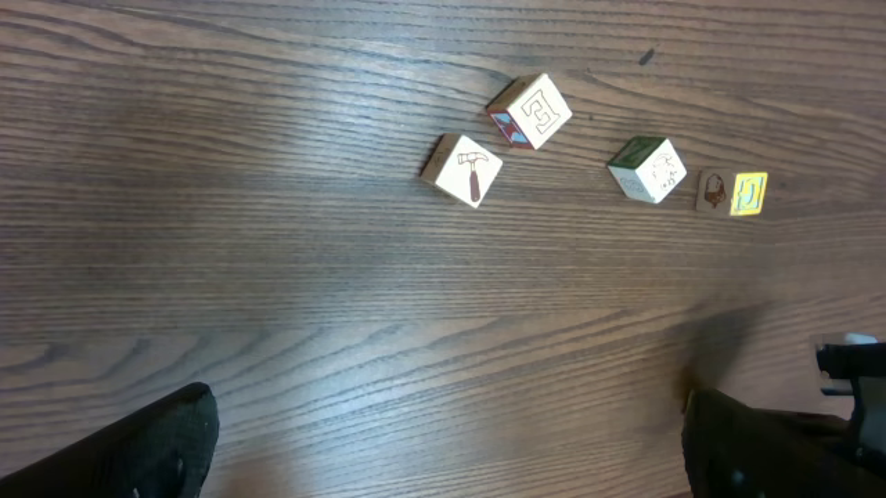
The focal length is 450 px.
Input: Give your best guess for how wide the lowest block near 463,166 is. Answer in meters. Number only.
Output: 0.036
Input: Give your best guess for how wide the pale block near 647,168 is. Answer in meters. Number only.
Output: 0.042
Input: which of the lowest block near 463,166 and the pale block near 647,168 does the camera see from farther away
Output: pale block
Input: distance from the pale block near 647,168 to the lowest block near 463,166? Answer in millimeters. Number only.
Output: 122
